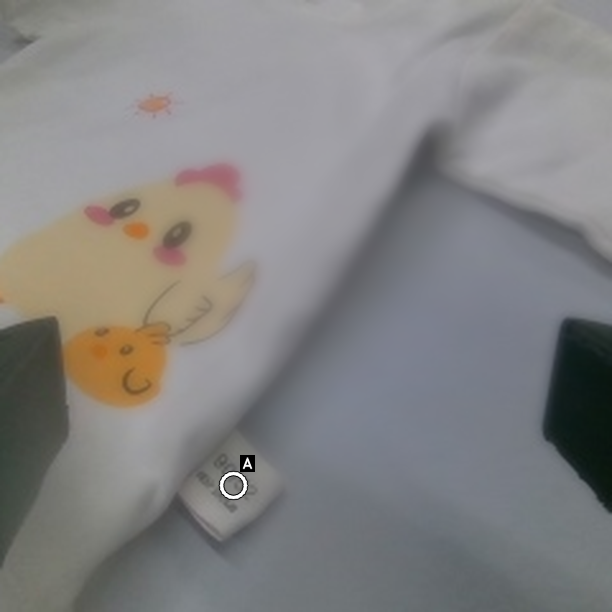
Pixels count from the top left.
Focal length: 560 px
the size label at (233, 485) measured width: 2.3 cm
